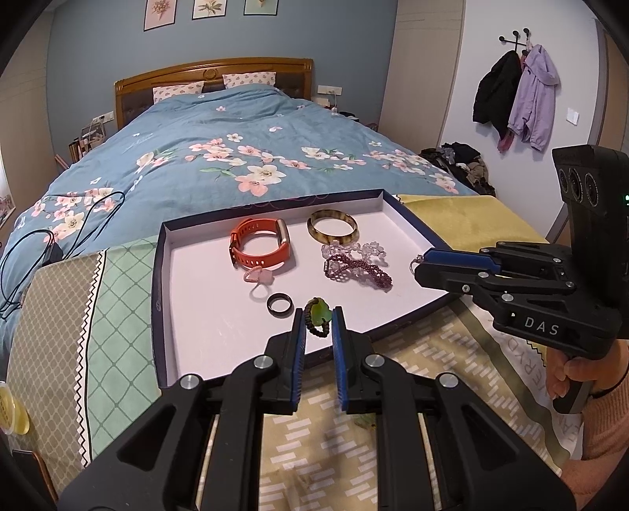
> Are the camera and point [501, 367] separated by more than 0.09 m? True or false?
True
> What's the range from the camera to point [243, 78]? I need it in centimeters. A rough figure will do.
Roughly 149 cm
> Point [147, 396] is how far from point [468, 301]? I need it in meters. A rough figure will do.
Roughly 0.32 m
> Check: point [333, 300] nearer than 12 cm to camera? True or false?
False
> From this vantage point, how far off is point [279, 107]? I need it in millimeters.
Roughly 1457 mm
